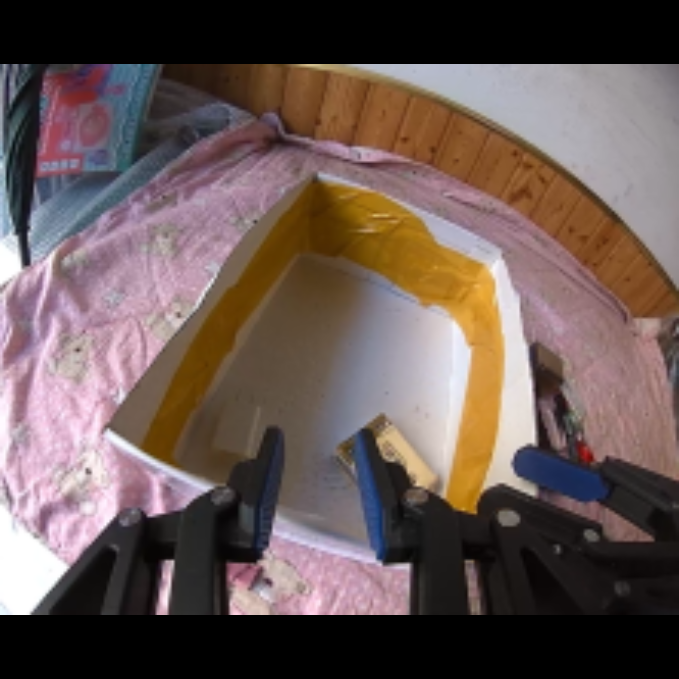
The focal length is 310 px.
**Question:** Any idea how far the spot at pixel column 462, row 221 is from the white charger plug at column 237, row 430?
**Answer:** I get 59.4 centimeters.

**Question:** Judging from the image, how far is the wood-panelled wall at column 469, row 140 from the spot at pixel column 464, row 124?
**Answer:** roughly 4.1 centimeters

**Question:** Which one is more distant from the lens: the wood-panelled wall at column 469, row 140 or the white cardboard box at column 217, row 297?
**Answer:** The wood-panelled wall is the farther one.

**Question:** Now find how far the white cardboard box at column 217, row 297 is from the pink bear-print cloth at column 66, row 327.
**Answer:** ~21.2 centimeters

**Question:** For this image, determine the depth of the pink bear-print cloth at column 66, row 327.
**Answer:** The camera is 23.6 centimeters from the pink bear-print cloth at column 66, row 327.

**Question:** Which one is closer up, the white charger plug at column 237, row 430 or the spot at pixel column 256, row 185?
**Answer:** The white charger plug at column 237, row 430 sits closer.

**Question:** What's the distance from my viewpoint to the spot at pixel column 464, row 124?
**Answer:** Approximately 51.5 centimeters.

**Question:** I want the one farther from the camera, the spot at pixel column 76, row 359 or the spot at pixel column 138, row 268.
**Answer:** The spot at pixel column 138, row 268 lies farther out.

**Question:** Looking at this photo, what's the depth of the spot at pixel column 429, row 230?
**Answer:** 31.4 centimeters or so.

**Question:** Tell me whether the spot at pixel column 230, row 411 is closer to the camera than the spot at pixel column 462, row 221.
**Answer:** Yes

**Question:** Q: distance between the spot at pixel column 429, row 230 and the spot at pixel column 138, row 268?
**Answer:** About 34.0 centimeters apart.

